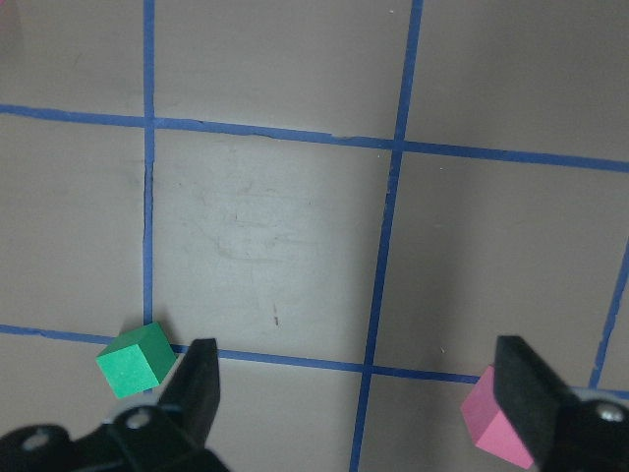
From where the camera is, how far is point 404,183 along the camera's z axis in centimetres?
44.3

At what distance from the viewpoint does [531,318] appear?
0.471 meters

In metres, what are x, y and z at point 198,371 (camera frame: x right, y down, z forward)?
(-0.033, 0.036, 0.123)

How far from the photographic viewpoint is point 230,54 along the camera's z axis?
42.2 centimetres

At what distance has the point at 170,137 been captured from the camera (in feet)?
1.450

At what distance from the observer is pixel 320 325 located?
0.483 meters

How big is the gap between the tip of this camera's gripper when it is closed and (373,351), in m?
0.342

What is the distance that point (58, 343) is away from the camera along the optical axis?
501 mm

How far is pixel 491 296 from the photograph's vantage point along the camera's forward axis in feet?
1.532

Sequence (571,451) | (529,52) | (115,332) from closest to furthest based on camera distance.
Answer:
1. (571,451)
2. (529,52)
3. (115,332)

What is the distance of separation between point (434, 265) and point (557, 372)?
17.8 cm

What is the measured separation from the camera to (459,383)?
0.492 meters

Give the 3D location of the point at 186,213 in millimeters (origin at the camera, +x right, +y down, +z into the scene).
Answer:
(-136, -21, 460)

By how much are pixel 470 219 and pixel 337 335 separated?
180 millimetres

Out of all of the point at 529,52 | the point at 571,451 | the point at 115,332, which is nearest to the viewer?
the point at 571,451

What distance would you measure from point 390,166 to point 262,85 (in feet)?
0.466

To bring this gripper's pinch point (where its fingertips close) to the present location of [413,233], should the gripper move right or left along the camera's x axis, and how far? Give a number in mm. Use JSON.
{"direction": "right", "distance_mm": 78}

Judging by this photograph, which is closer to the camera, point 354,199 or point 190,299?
point 354,199

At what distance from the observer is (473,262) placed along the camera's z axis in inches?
18.07

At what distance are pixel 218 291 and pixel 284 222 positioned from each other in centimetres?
10.2

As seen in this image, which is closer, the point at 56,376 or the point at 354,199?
the point at 354,199

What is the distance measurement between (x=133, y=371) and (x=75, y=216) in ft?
0.545

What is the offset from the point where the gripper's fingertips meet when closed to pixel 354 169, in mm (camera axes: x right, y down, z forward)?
(19, -101, 283)

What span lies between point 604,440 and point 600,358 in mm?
462

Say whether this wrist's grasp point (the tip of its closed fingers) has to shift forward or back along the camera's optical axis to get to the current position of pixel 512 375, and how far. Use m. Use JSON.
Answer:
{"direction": "back", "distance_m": 0.029}

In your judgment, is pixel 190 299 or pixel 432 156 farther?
pixel 190 299

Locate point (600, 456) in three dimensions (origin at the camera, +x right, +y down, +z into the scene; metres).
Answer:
(0.049, 0.039, 0.081)
